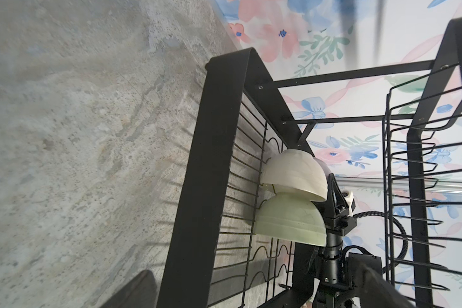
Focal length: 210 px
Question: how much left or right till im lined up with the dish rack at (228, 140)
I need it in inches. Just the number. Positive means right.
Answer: -1.0

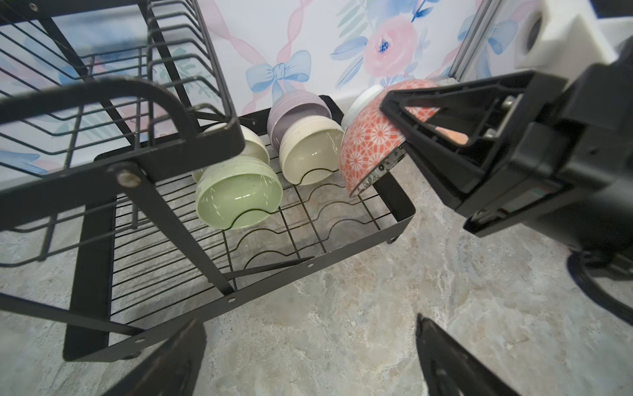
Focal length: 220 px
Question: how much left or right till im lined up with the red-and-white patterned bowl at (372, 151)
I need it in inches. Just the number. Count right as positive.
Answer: 1.7

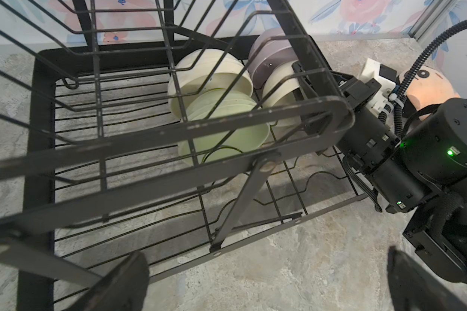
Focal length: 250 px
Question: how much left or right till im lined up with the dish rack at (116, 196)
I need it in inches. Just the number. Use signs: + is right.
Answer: -2.2

